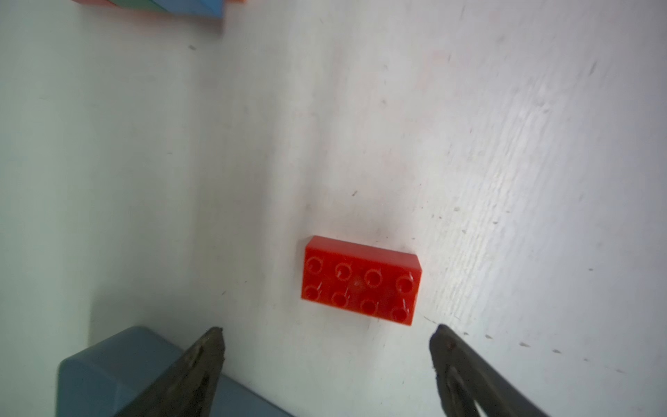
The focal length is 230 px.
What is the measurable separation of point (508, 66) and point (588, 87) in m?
0.035

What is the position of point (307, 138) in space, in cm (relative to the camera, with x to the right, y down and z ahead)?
(-1.3, -3.7, 13.9)

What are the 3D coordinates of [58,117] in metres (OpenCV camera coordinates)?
(-0.209, -0.063, 0.179)

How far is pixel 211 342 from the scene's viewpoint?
8.6cm

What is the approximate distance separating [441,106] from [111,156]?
0.745 ft

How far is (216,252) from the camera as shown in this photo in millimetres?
169

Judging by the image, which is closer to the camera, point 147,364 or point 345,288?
point 345,288

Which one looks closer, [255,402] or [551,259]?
[551,259]

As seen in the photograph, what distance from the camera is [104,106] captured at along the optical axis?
167mm

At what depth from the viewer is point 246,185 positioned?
0.503 ft

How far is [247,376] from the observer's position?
18.5 cm

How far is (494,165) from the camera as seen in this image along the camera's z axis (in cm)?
11.9

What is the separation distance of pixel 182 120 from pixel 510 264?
8.44 inches

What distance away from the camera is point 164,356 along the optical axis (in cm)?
17.0

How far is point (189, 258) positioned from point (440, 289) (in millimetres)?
175

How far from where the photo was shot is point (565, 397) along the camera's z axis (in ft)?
0.436

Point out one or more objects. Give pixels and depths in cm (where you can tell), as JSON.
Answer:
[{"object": "grey-blue tray", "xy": [108, 368]}, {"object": "tabletop", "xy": [505, 144], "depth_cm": 11.7}, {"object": "loose red brick", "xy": [361, 279], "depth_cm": 12.7}]

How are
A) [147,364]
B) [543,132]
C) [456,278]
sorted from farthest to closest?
1. [147,364]
2. [456,278]
3. [543,132]
